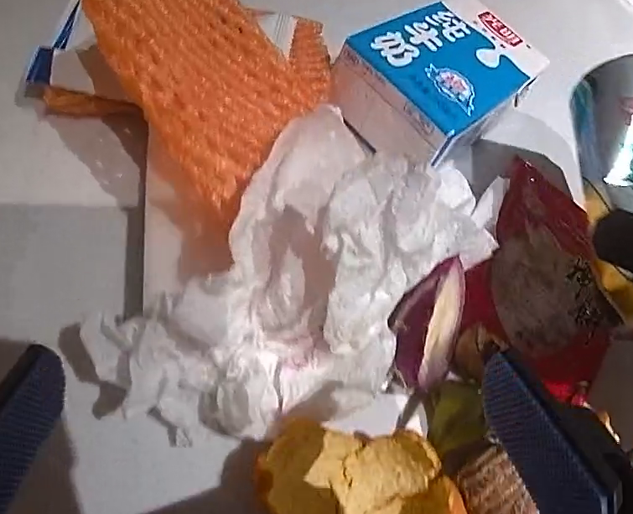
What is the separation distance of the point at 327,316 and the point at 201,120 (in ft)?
0.243

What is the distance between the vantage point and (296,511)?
15.1 centimetres

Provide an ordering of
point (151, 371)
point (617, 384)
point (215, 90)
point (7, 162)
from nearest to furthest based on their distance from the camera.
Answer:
point (151, 371) < point (215, 90) < point (7, 162) < point (617, 384)

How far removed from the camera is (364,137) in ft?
0.763

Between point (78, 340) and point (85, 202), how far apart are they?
5.7cm

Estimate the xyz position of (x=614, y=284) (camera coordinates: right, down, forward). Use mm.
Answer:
(104, 11, 159)

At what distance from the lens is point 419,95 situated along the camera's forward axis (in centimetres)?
19.9

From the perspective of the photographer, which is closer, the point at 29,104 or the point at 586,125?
the point at 586,125

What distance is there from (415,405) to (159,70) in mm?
150

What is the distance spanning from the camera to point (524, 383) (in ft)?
0.323

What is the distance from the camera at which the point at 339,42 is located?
265mm

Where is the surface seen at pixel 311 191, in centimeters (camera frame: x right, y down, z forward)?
(-0.1, -1.8, 14.5)

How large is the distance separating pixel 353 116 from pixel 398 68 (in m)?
0.034

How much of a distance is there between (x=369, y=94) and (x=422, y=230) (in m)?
0.107

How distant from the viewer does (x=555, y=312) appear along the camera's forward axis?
220mm

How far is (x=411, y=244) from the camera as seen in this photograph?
0.418ft

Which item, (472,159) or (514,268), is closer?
(514,268)

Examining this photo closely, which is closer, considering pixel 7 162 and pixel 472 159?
pixel 7 162

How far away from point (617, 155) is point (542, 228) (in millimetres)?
79

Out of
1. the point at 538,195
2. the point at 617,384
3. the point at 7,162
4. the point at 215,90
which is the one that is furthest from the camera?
the point at 538,195

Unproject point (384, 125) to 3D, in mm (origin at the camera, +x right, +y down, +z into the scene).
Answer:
(30, -56, 217)

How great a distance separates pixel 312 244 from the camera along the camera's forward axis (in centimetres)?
13.5

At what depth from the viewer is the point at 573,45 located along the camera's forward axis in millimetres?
331
